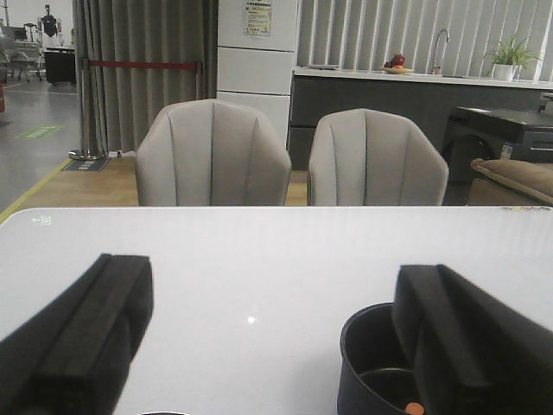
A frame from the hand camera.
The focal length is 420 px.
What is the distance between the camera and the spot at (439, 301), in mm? 108
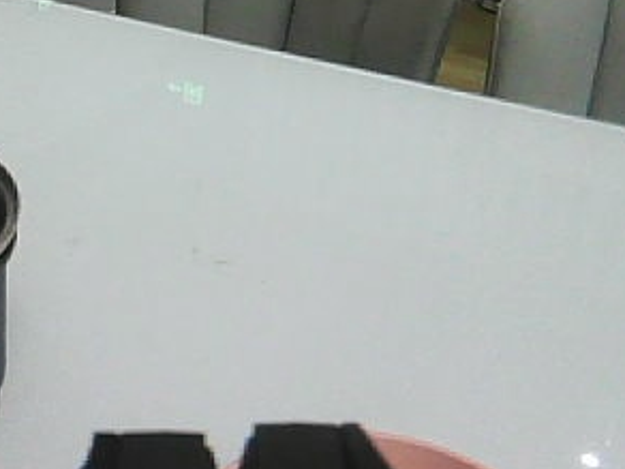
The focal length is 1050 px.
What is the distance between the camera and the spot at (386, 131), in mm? 846
